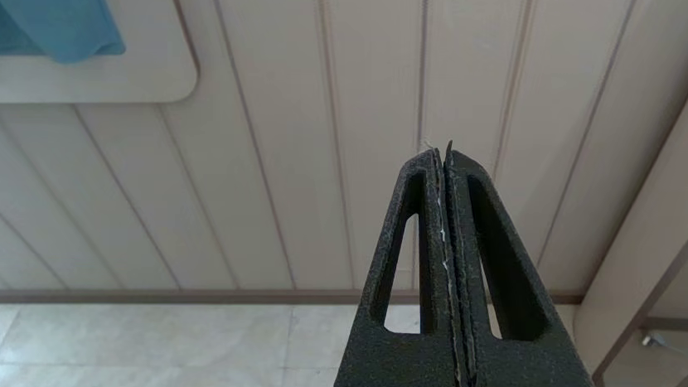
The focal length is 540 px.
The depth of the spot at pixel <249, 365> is 110.3 centimetres.
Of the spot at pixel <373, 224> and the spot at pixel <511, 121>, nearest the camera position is the spot at pixel <511, 121>.
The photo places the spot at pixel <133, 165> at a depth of 89.1 centimetres.
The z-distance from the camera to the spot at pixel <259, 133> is 81.7 centimetres.
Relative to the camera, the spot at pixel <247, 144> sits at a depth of 83.7 centimetres.
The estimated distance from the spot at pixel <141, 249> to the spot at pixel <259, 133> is 41.4 centimetres.
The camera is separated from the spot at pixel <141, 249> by 107.6 centimetres.
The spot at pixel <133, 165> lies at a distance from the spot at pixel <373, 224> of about 40.3 centimetres.
